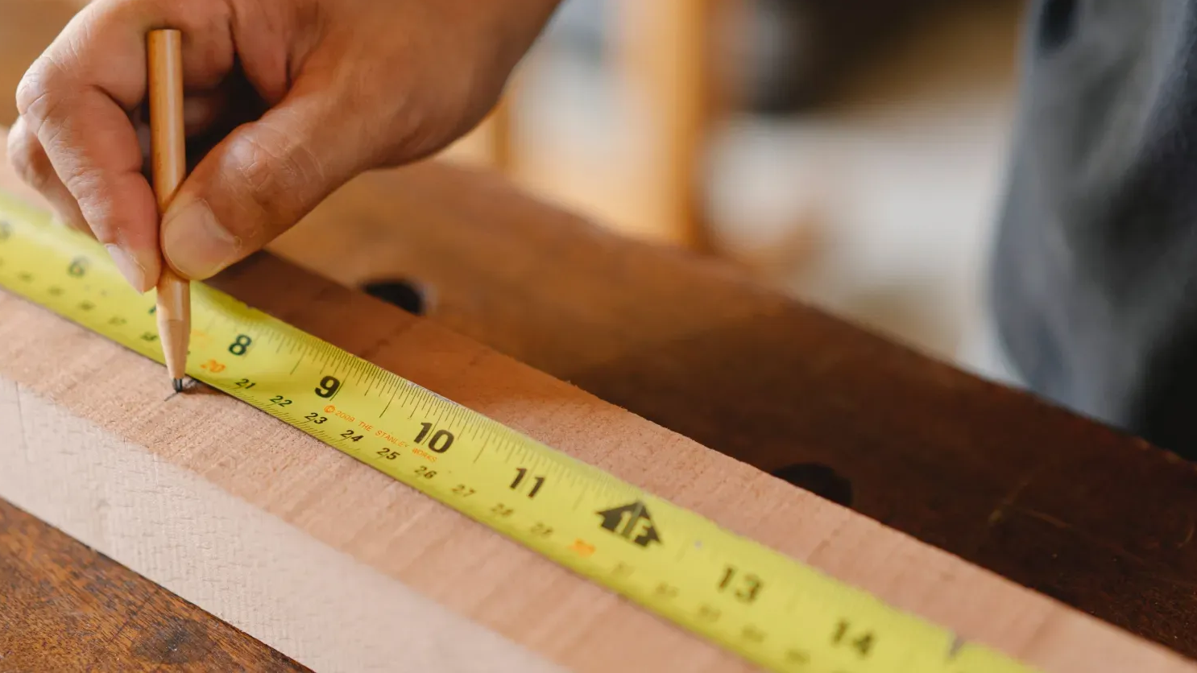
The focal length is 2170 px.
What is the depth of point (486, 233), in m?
0.641
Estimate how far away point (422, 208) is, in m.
0.650
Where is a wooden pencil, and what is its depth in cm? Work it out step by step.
Position in the image: (167, 184)
Endpoints: (164, 30), (176, 389)
Span in the image = √((176 − 164)² + (389 − 30)²) = 359 px
Physical span ≈ 8.6 cm
Depth = focal length × physical span ÷ span in the image = 2170 × 8.6 ÷ 359 = 52.0 cm
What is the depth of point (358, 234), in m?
0.636
